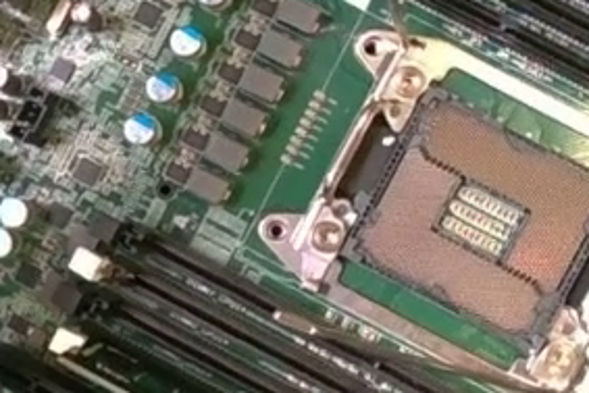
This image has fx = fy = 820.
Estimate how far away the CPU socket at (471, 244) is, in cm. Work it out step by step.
True size ≈ 7.7 cm
Endpoints: (417, 349), (551, 95)
Size in pixels = √((551 − 417)² + (349 − 95)²) = 287 px
Depth = focal length × true size / size in pixels = 820 × 7.7 / 287 = 22.0 cm
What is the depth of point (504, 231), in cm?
22.1
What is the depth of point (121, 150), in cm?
22.7
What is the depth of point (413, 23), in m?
0.222
